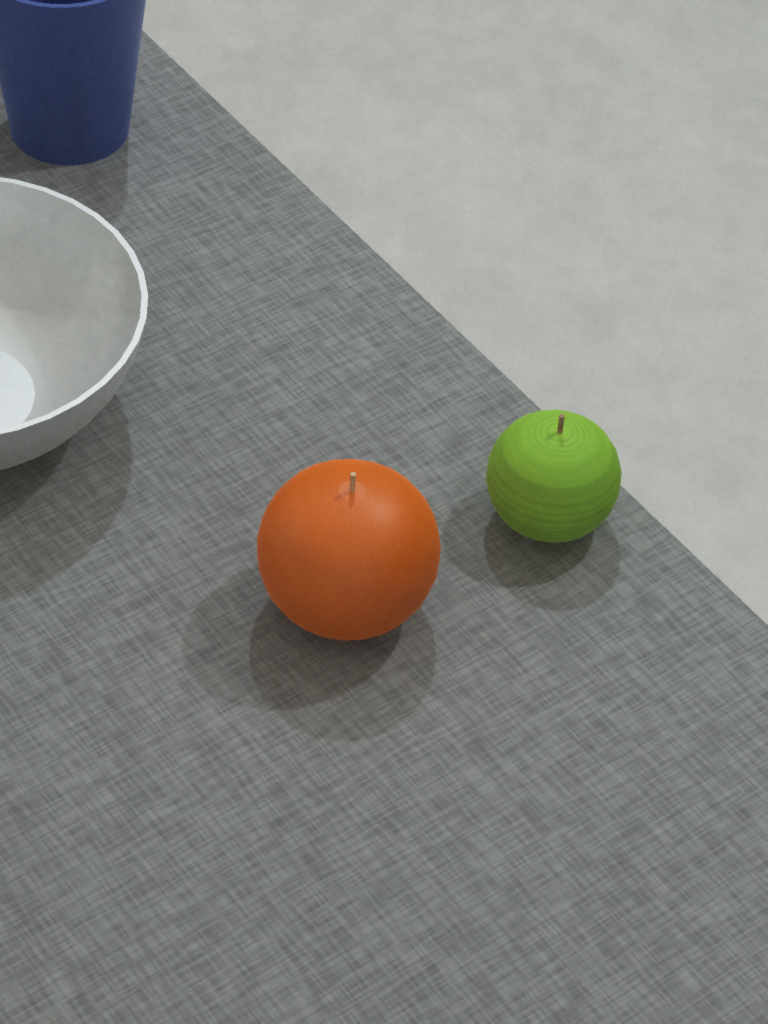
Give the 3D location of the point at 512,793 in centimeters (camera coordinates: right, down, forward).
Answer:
(5.5, 12.0, 110.5)

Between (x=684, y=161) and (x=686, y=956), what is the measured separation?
1569mm

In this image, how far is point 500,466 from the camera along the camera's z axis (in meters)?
1.180

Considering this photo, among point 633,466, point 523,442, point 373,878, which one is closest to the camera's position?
point 373,878

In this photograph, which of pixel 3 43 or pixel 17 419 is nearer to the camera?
pixel 17 419

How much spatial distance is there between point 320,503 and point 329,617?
0.050m

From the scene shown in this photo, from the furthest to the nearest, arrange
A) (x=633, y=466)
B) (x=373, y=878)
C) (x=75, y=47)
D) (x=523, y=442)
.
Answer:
(x=633, y=466) > (x=75, y=47) > (x=523, y=442) > (x=373, y=878)

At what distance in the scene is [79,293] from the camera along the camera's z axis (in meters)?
1.268

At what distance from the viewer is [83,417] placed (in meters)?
1.177

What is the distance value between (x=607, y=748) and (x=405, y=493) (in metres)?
0.141

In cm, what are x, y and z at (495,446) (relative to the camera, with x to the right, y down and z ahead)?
(5.1, -3.0, 119.1)

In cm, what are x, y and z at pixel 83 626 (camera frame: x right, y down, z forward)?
(-13.4, 5.1, 115.8)

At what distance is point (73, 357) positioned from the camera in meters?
1.259

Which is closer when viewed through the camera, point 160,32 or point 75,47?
point 75,47

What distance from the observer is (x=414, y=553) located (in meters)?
1.119

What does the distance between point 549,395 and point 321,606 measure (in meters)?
1.191

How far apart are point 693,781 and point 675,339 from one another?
1266mm

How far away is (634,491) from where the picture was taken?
2.209m

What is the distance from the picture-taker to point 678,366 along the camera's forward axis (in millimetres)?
2320

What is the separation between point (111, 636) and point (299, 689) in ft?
0.290

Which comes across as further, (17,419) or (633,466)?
(633,466)

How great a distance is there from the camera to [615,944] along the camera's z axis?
1055 millimetres

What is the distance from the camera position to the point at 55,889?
1.059m
